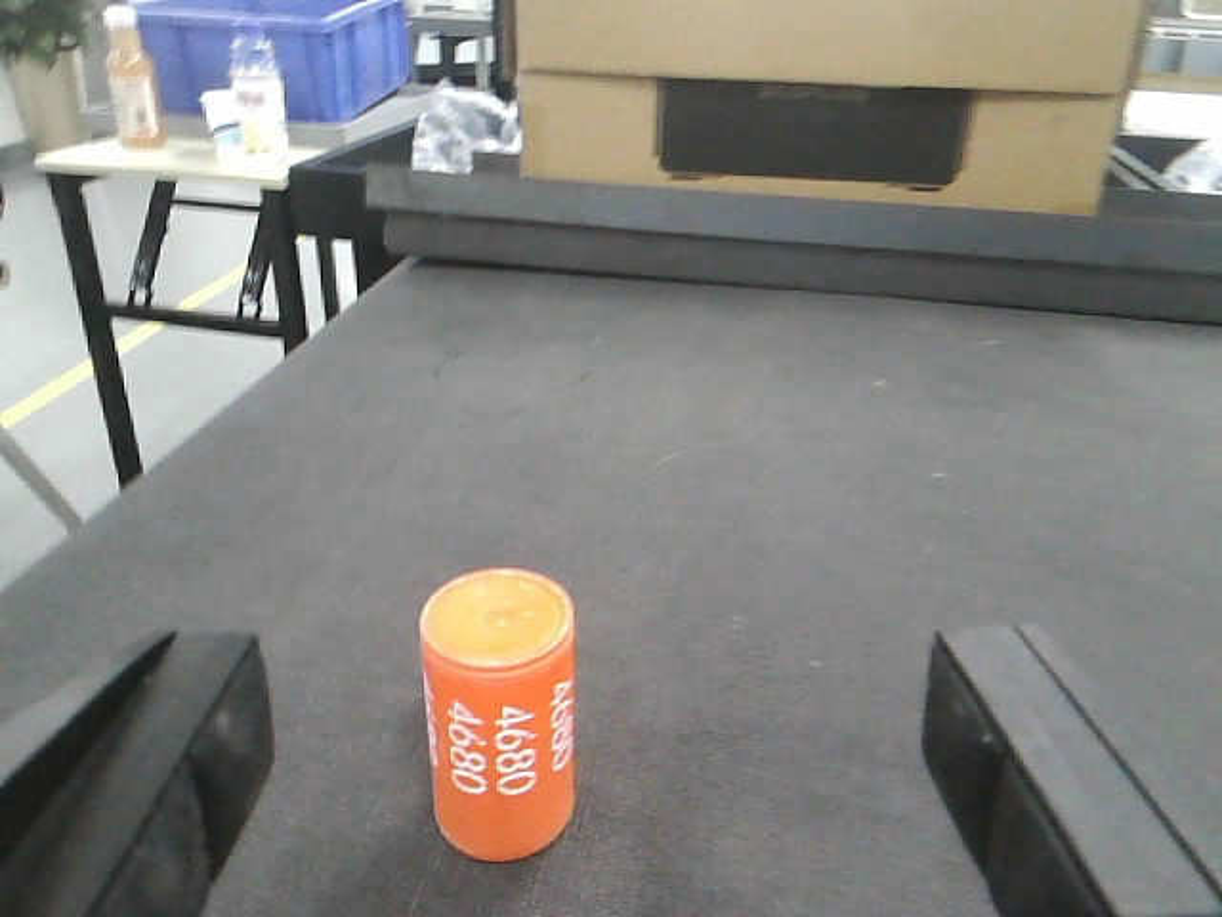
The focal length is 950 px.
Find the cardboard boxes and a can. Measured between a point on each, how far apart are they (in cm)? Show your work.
Cardboard boxes: at (821, 98), depth ≈ 73.9 cm
Can: at (499, 715), depth ≈ 27.6 cm
Offset in the image plane ≈ 39.1 cm
Depth offset = 73.9 - 27.6 = 46.3 cm
Straight-line distance = sqrt(offset in the image plane^2 + depth offset^2) = sqrt(39.1^2 + 46.3^2) = 60.6 cm
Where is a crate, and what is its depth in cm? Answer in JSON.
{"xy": [316, 48], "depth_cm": 138.8}
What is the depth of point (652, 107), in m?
0.761
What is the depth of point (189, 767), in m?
0.090
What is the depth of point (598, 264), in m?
0.801
